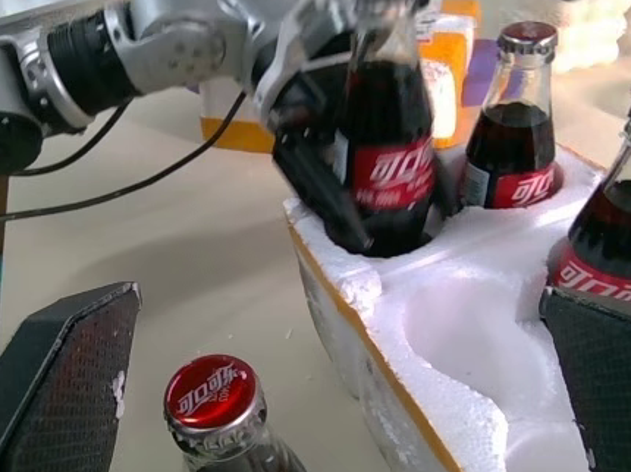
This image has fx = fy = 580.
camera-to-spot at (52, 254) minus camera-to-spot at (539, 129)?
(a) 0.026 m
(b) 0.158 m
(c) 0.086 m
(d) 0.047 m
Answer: b
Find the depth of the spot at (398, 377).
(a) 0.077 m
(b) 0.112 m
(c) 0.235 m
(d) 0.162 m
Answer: c
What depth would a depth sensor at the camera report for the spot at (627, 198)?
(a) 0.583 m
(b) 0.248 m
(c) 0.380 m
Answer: b
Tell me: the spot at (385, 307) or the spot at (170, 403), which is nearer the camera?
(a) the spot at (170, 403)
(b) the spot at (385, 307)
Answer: a
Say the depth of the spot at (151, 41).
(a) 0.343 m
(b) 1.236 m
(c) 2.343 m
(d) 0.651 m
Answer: a
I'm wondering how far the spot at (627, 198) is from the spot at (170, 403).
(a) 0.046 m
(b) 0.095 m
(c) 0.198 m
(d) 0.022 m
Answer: c
